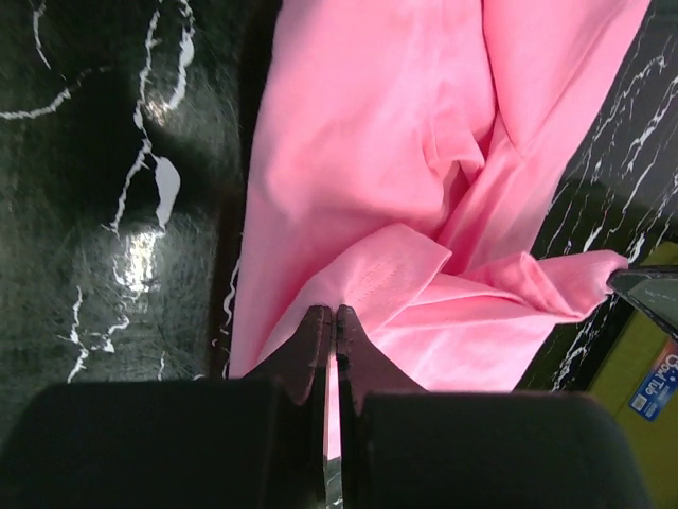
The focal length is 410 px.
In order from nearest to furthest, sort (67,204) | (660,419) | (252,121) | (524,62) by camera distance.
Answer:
(67,204) < (252,121) < (524,62) < (660,419)

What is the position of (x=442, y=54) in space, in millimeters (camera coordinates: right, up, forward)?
(45, 89, 180)

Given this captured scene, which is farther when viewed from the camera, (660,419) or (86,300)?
(660,419)

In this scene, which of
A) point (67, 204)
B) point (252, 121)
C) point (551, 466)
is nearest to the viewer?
point (551, 466)

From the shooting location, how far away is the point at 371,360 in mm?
91

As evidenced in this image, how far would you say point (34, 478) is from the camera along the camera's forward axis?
3.0 centimetres

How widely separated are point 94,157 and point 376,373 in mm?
117

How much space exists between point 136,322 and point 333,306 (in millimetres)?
87

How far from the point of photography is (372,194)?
0.18 m

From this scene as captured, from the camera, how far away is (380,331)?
16.5 centimetres

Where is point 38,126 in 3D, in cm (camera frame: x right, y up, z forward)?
(-9.1, 4.0, 12.3)

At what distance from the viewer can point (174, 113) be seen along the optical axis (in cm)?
14.1

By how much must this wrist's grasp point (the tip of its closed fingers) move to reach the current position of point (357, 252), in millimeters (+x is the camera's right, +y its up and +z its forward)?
(9, 21, 17)

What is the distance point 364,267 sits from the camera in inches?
6.35

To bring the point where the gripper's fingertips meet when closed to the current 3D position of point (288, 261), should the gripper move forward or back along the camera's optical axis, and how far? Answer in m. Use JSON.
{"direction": "forward", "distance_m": 0.023}

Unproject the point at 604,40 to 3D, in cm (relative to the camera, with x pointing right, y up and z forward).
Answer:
(13.2, 10.9, 20.4)

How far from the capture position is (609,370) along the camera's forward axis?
0.51 m

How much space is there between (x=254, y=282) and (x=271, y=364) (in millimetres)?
87

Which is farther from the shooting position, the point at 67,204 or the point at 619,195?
the point at 619,195

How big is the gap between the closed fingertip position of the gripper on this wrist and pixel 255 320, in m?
0.04

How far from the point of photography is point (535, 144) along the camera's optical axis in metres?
0.22

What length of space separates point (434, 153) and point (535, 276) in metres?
0.08

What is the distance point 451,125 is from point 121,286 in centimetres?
16.1

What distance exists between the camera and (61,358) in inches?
6.30

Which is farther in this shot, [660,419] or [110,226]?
[660,419]

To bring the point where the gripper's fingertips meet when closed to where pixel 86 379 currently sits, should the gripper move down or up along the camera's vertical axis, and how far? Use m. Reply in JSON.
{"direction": "down", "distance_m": 0.031}

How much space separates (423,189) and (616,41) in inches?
5.08
